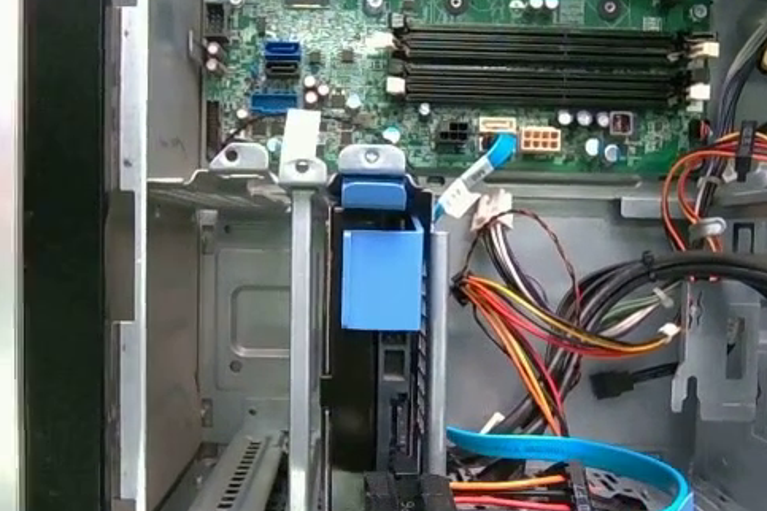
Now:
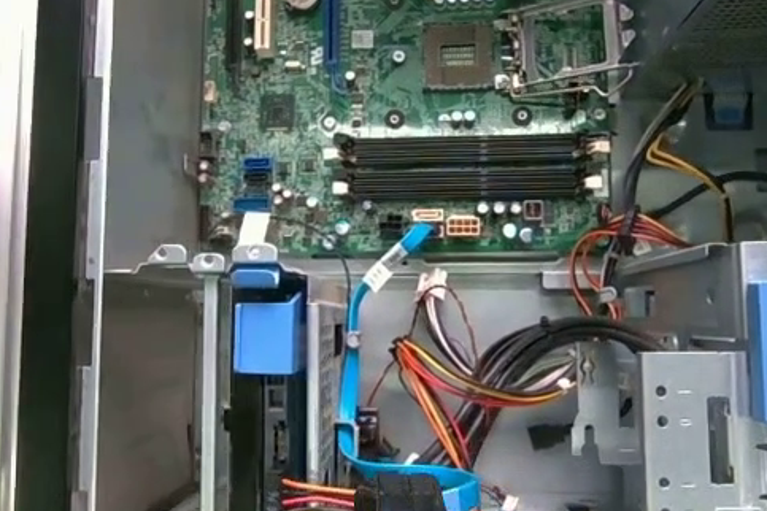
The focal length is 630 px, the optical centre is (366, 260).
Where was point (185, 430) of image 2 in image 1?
[192, 381]
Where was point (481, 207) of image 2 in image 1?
[563, 117]
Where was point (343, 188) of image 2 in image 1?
[400, 85]
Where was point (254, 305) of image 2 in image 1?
[368, 233]
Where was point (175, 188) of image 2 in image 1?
[178, 75]
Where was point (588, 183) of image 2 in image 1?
[693, 93]
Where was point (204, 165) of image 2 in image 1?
[213, 48]
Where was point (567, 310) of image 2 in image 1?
[650, 243]
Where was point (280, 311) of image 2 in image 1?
[403, 243]
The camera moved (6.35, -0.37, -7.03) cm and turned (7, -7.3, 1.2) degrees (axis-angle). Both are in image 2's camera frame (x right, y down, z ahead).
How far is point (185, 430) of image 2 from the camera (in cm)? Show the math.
Same point in image 1: (192, 381)
Lens distortion: small
With the camera's turn undone = (192, 381) rotated by (-7, 7.3, -1.2) degrees = (275, 462)
Disparity in x = 275 - 185 = 90 px
Pixels from centre = 275 - 366 = -91 px
Depth = (focal length * move right - pixels from centre * move ahead) / disparity = (630 * 6.35 - (-91) * (-7.03)) / 90 = (4000.5 - 639.73) / 90 = 3360.77 / 90 = 37.3 cm
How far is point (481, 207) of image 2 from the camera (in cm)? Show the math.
Same point in image 1: (563, 117)
Lens distortion: small
With the camera's turn undone = (563, 117) rotated by (-7, 7.3, -1.2) degrees = (648, 186)
Disparity in x = 648 - 481 = 167 px
Pixels from centre = 648 - 366 = 282 px
Depth = (focal length * move right - pixels from centre * move ahead) / disparity = (630 * 6.35 - 282 * (-7.03)) / 167 = (4000.5 - (-1982.46)) / 167 = 5982.96 / 167 = 35.8 cm
